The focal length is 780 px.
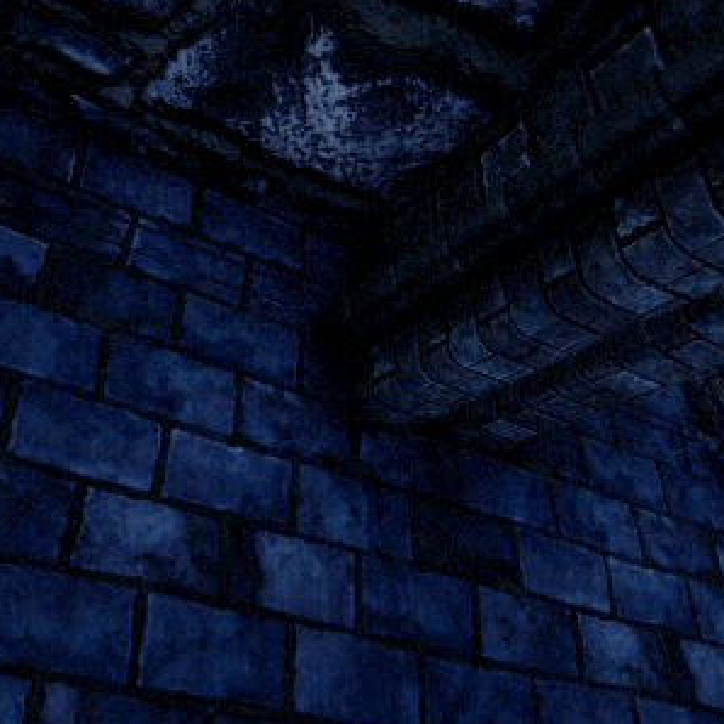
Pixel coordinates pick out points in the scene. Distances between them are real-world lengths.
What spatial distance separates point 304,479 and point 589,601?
39.4 inches

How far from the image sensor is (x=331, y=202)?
7.94 ft

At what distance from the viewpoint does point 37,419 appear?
1702 mm

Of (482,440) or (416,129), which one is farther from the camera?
(482,440)

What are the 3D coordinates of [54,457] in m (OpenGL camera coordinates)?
(-0.68, -0.21, -1.70)

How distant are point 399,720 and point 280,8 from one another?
5.55 feet

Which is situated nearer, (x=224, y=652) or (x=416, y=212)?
(x=224, y=652)

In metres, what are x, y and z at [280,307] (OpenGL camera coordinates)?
(-0.24, 0.17, -2.27)

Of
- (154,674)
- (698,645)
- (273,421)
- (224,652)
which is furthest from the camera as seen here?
(698,645)

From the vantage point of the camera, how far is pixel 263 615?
190 cm

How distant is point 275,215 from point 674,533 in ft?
5.66

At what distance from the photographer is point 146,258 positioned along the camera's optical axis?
203 centimetres

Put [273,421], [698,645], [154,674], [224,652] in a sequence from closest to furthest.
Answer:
[154,674] → [224,652] → [273,421] → [698,645]

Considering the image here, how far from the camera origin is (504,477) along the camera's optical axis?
2.58 meters

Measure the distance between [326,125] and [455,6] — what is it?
499 millimetres

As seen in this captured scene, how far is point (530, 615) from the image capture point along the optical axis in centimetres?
243

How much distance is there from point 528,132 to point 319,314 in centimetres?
78

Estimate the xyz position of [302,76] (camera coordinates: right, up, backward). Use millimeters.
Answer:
(-152, 747, -1941)

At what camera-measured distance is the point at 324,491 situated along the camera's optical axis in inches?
84.0

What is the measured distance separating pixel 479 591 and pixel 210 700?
861 mm

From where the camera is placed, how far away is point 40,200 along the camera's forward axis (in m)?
1.88

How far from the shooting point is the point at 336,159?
7.34 feet

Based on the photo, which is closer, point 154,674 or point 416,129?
point 154,674
